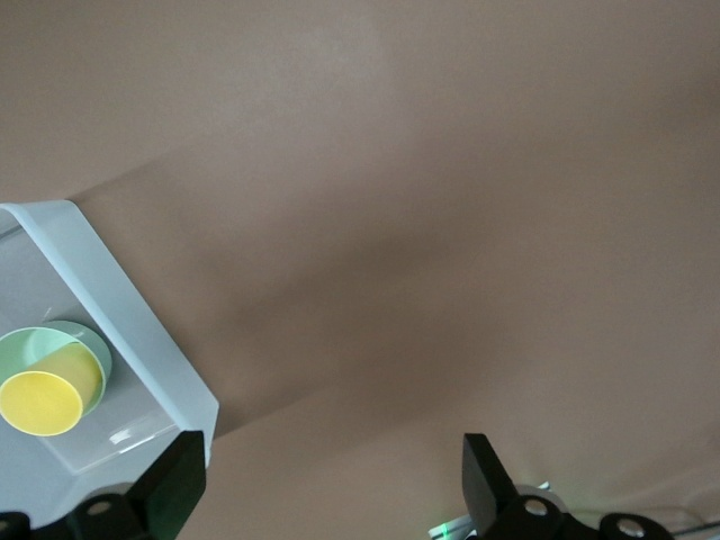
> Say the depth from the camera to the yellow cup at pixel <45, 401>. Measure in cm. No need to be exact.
~43 cm
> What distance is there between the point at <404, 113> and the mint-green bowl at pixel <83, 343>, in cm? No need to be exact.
~44 cm
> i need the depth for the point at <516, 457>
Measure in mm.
~641 mm
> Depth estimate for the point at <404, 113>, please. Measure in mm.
~469 mm
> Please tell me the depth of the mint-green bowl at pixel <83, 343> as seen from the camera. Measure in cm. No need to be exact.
~48 cm
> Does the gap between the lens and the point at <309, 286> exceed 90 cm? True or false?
false
